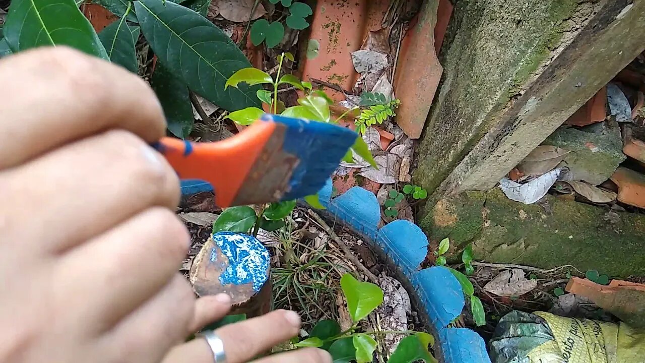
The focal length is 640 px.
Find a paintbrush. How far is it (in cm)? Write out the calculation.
Pixel: (263, 161)
Endpoints: (174, 169), (348, 149)
Apparent size = sqrt((348 - 174)^2 + (169 - 149)^2) = 175 px
Physical size ≈ 10.7 cm
Distance = focal length * physical size / apparent size = 640 * 10.7 / 175 = 39.1 cm
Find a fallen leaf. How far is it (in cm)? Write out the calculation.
Pixel: (393, 311)
Endpoints: (393, 278), (393, 351)
Apparent size = 351 - 278 = 73 px
Physical size ≈ 9.5 cm
Distance = focal length * physical size / apparent size = 640 * 9.5 / 73 = 83.3 cm
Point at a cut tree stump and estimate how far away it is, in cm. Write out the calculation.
Pixel: (235, 272)
Endpoints: (204, 244), (271, 305)
Apparent size = sqrt((271 - 204)^2 + (305 - 244)^2) = 91 px
Physical size ≈ 8.6 cm
Distance = focal length * physical size / apparent size = 640 * 8.6 / 91 = 60.5 cm
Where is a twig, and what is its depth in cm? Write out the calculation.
Pixel: (511, 266)
Endpoints: (472, 263), (550, 270)
Apparent size = sqrt((550 - 472)^2 + (270 - 263)^2) = 78 px
Physical size ≈ 11.4 cm
Distance = focal length * physical size / apparent size = 640 * 11.4 / 78 = 93.5 cm
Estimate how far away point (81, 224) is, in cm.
31.2
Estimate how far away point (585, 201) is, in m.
0.899
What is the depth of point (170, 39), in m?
0.656
